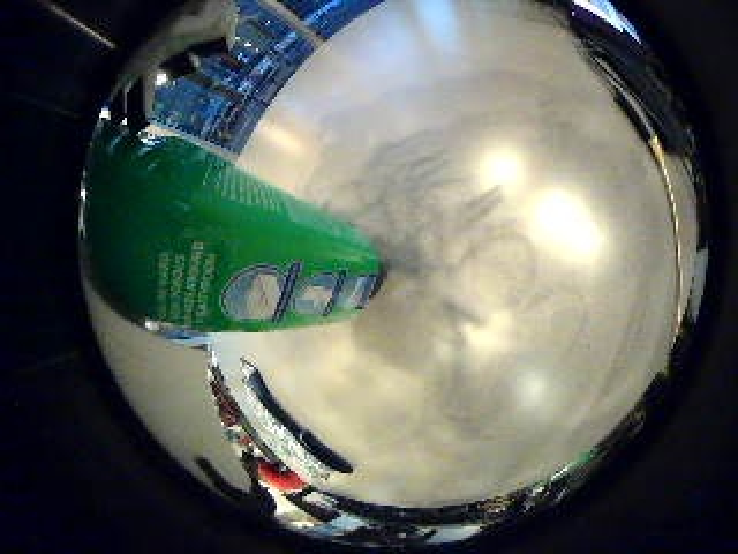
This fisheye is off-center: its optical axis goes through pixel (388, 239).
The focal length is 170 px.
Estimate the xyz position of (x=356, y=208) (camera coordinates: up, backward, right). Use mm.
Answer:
(21, -160, -35)

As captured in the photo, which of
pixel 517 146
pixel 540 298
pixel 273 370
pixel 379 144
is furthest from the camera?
pixel 273 370

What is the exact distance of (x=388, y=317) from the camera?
128mm

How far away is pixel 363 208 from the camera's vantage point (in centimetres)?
15.6

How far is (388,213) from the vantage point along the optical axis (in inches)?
5.66

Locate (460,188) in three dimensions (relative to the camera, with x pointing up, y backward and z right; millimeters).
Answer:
(31, -121, 49)

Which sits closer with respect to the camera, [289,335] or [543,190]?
[543,190]

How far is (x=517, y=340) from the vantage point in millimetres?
86

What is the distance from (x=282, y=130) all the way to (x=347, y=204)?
11.33 inches

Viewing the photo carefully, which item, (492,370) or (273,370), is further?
(273,370)

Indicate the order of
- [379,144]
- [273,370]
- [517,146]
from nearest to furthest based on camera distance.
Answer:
[517,146] → [379,144] → [273,370]

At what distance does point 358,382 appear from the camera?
0.129 metres

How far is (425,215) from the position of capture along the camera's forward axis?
130mm

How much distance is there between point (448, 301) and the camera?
0.112 meters

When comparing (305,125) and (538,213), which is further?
(305,125)

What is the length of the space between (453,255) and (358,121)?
0.183 m

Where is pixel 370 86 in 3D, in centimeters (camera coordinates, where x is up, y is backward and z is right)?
(19.6, -19.2, -3.2)

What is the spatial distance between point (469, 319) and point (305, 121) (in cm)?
35.3

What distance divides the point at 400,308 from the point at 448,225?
7.2 cm

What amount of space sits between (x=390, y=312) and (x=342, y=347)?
2.66 inches

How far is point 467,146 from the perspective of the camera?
0.406ft

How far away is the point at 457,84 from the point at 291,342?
0.351 metres

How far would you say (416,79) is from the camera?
0.526 ft
